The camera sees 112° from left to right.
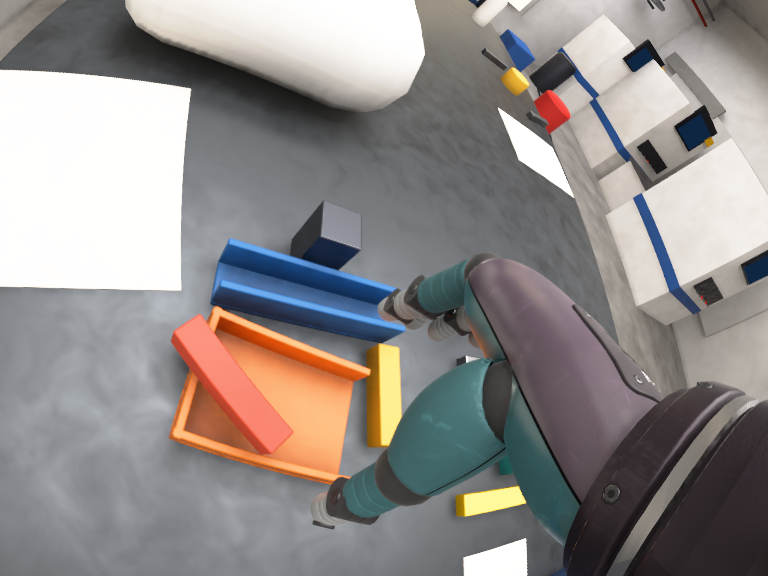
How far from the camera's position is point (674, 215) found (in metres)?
3.617

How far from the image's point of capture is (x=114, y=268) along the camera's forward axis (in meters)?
0.333

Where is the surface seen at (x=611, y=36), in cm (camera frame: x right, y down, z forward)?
(347.1, -383.8, 441.9)

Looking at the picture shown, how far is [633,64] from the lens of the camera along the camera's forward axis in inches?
173.50

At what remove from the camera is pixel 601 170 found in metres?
5.075

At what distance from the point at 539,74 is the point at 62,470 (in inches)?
262.13

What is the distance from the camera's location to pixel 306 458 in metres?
0.373

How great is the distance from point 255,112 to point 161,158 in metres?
0.181

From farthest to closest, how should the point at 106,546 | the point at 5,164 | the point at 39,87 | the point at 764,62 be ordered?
the point at 764,62, the point at 39,87, the point at 5,164, the point at 106,546

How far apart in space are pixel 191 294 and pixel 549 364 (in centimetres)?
38.0

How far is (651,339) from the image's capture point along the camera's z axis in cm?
384.6

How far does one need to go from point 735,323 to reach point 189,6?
20.371 feet

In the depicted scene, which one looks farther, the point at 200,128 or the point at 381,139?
the point at 381,139

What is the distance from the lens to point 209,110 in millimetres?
483

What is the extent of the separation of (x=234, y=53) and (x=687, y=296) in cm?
497.1

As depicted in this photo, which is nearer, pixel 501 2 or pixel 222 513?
pixel 222 513

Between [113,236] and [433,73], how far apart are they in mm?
926

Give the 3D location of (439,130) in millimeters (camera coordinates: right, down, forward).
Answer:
(125, -354, 829)

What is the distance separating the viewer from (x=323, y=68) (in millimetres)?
492

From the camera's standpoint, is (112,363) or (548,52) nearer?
(112,363)

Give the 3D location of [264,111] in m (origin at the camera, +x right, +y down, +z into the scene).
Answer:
(-0.184, -0.272, 0.543)

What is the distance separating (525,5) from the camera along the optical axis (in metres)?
5.172

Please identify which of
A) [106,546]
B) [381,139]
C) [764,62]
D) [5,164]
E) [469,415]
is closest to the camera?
[469,415]
